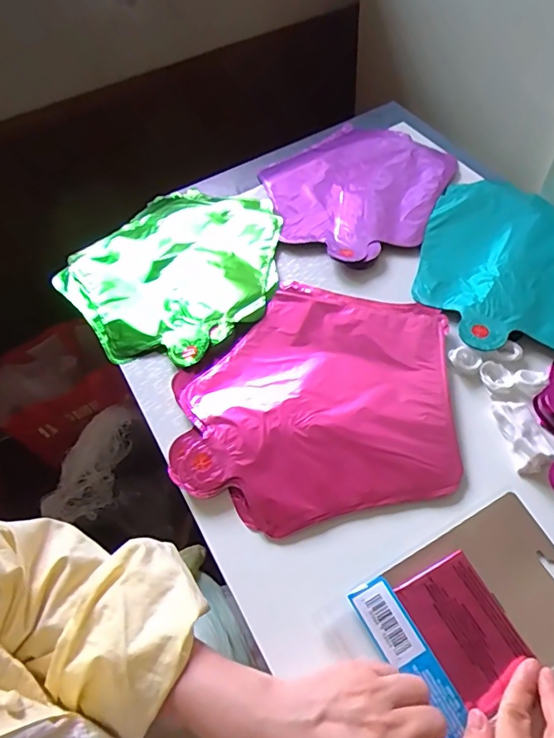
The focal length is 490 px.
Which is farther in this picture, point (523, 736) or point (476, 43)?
point (476, 43)

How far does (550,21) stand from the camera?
1085 millimetres

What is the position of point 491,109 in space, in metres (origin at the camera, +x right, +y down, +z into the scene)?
(0.534, -0.646, 1.221)

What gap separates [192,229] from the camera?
590 mm

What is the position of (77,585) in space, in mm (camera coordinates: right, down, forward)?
(-140, 152, 345)

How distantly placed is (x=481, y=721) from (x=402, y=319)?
32.6 cm

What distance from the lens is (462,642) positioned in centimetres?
33.1

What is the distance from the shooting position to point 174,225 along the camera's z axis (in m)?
0.61

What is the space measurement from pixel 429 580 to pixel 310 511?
0.10 m

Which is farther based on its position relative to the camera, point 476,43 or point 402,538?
point 476,43

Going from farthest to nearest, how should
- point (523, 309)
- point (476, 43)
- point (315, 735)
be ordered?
point (476, 43) → point (523, 309) → point (315, 735)

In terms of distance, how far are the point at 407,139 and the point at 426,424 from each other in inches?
17.59

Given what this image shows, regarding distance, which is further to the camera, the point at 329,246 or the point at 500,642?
the point at 329,246

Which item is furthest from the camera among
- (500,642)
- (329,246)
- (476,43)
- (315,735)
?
(476,43)

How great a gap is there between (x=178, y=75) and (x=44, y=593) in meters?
0.90

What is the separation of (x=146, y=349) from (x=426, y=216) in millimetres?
356

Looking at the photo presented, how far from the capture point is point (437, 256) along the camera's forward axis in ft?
1.76

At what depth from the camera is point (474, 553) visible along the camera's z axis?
36.6 centimetres

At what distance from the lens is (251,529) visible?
1.313 ft

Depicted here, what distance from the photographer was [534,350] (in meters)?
0.46

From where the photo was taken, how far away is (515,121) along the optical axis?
123.8 cm

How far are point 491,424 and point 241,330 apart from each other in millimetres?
249

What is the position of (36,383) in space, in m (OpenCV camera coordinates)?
(-0.507, 0.031, 1.035)
